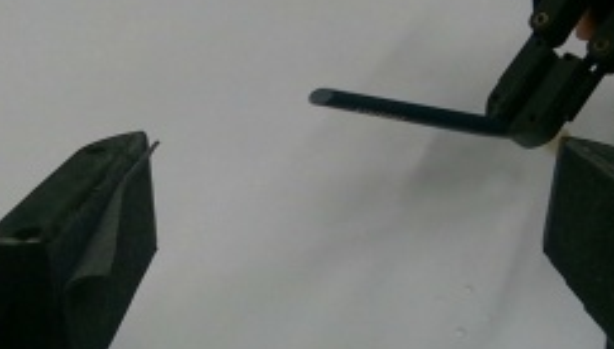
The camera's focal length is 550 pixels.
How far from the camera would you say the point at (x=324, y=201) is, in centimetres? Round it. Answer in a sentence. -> From the viewpoint of this photo, the point at (x=324, y=201) is 27 cm away.
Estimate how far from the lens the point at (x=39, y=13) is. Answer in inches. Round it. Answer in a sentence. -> The range from the camera to the point at (x=39, y=13) is 15 in.
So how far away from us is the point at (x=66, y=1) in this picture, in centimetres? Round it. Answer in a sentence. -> The camera is separated from the point at (x=66, y=1) by 38 cm.
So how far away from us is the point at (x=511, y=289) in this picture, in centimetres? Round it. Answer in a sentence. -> The range from the camera to the point at (x=511, y=289) is 25 cm.
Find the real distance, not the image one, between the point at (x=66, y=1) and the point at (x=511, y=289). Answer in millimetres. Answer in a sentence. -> Measured point to point, the point at (x=66, y=1) and the point at (x=511, y=289) are 345 mm apart.
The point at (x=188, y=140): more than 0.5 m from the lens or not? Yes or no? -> No
